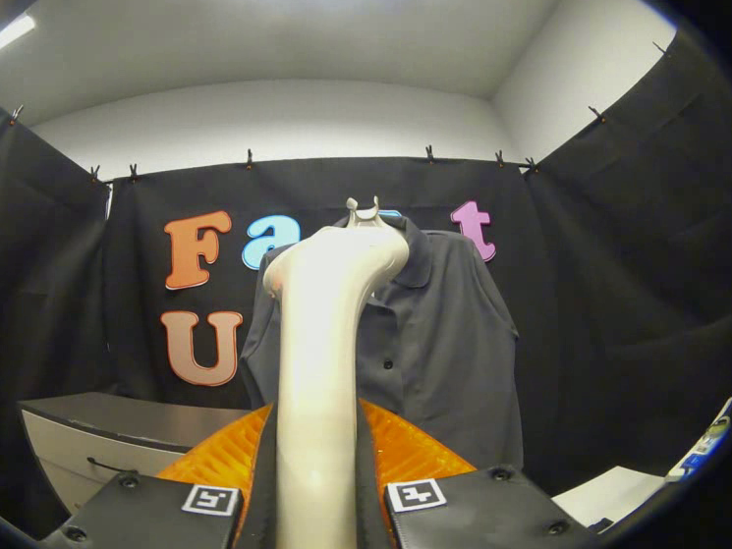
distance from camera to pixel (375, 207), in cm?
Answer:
Its depth is about 65.1cm.
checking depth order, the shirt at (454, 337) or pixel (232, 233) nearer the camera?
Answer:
the shirt at (454, 337)
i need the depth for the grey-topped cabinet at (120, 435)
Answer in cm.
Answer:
Looks like 39.9cm.
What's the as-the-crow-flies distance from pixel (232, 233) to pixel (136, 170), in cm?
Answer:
Approximately 72.7cm.
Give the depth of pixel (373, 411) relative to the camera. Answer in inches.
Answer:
Its depth is about 4.9in.
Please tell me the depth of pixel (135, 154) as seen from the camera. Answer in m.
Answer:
Somewhere near 1.757m.
